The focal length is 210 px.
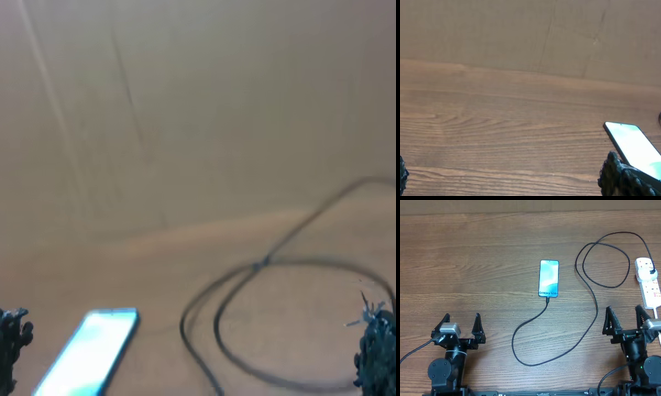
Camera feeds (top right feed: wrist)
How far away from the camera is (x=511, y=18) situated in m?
0.56

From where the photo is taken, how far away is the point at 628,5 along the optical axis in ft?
1.95

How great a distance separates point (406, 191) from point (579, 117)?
354mm

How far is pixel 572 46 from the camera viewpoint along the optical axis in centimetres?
63.0

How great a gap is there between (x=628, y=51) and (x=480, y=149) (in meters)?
0.56

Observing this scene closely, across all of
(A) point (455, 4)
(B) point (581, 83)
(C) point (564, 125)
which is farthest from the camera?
(B) point (581, 83)

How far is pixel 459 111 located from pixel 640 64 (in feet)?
1.92

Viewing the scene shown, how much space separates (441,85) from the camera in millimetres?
469

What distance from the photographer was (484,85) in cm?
50.9

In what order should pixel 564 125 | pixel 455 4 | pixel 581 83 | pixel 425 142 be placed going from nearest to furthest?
1. pixel 425 142
2. pixel 564 125
3. pixel 455 4
4. pixel 581 83

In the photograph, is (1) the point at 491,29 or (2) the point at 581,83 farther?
(2) the point at 581,83

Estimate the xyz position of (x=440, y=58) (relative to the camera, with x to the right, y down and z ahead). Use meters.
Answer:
(-0.264, -0.114, 0.580)

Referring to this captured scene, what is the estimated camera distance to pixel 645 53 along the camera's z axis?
67.9cm

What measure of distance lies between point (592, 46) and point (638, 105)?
21.0 cm

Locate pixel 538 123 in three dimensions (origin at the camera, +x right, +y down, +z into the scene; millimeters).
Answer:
(15, 50, 425)

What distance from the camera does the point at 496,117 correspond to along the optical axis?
412mm

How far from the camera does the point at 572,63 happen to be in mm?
656

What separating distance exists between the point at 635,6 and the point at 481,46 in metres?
0.44

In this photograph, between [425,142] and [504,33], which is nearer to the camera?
[425,142]

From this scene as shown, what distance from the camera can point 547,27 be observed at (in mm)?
588

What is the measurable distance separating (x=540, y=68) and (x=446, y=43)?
0.943 feet

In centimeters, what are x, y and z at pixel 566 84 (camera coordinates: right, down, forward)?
(10.0, -3.9, 60.7)
